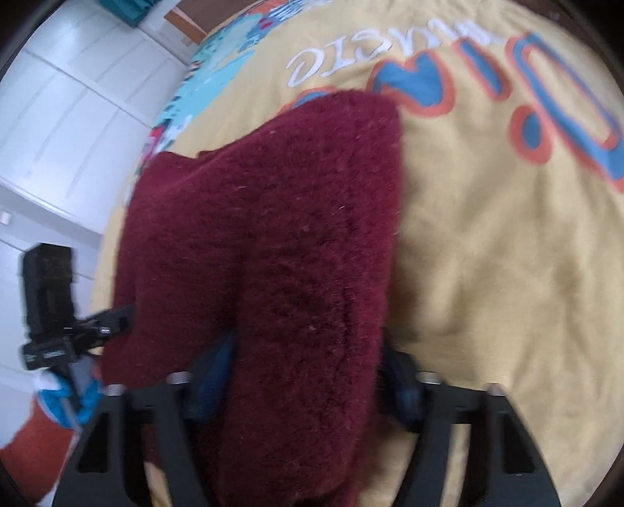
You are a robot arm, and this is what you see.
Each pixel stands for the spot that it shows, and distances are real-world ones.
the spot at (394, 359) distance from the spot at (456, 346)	2.9 centimeters
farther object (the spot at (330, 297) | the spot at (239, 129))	The spot at (239, 129)
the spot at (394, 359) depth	8.2 centimeters
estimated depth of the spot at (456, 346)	8.2 centimeters
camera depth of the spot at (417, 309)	9.6 centimeters
